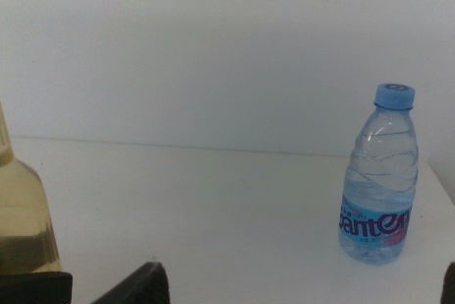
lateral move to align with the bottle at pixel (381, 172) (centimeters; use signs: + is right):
+7
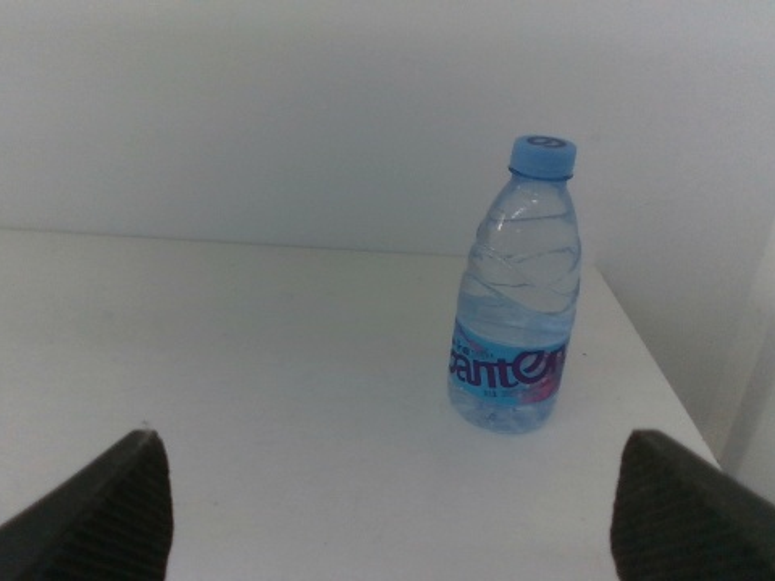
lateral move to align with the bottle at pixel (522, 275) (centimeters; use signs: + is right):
+8
